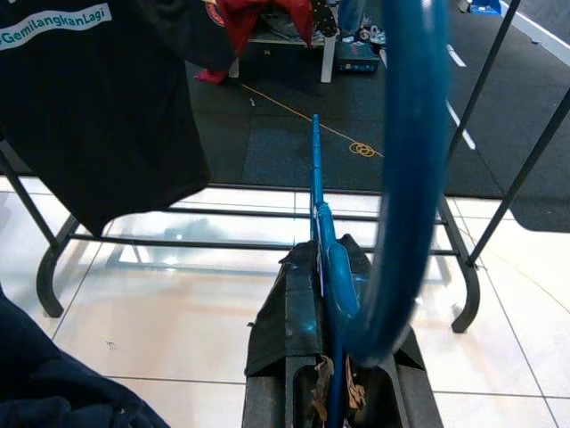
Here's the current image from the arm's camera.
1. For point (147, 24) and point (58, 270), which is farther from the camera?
point (58, 270)
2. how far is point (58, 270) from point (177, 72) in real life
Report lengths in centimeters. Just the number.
63.1
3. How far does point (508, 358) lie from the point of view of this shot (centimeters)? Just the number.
81.5
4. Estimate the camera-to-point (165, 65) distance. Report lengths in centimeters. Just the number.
61.5
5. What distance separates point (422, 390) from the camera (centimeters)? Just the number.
6.5
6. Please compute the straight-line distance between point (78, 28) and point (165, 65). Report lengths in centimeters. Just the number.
13.4
